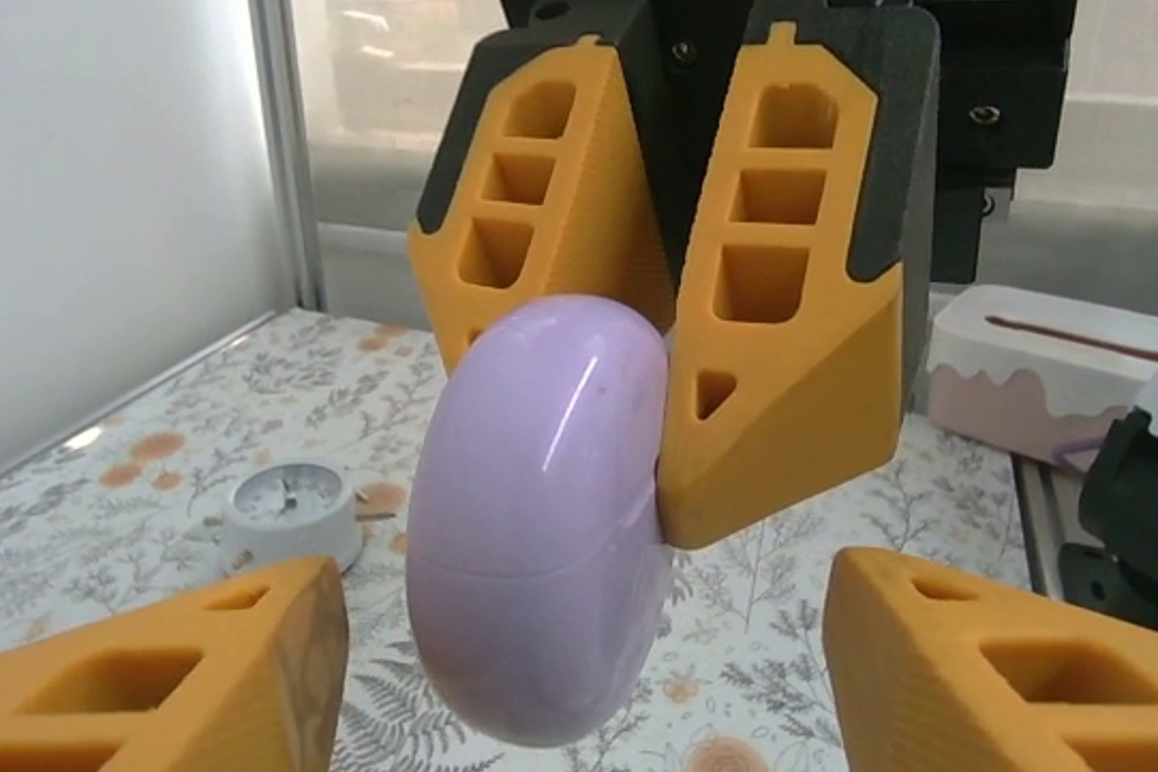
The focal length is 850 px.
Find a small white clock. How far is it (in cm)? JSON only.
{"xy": [290, 507], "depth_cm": 53.5}
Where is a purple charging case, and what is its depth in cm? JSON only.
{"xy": [538, 554], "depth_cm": 7.9}
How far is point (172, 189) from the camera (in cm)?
81.8
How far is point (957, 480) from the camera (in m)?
0.615
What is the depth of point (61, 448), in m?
0.666
